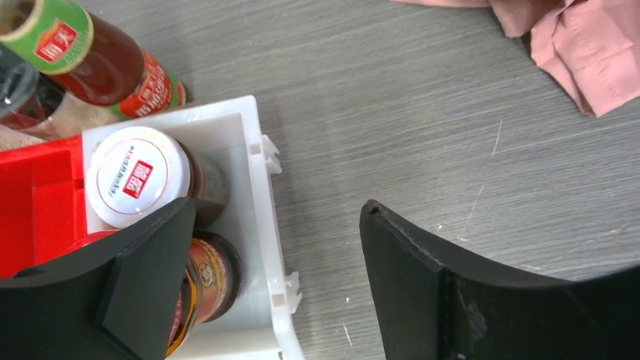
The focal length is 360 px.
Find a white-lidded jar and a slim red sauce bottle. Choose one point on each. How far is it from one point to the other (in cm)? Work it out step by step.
White-lidded jar: at (145, 172), depth ≈ 20.7 cm
Slim red sauce bottle: at (72, 45), depth ≈ 18.8 cm
Gap in the image plane ≈ 7.4 cm
Depth gap = 20.7 − 18.8 = 1.9 cm
Total distance = √(gap in the image plane² + depth gap²) = √(7.4² + 1.9²) = 7.6 cm
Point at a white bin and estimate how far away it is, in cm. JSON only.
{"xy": [217, 127], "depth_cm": 24.9}
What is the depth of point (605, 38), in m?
0.257
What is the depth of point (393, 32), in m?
0.298
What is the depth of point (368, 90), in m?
0.294
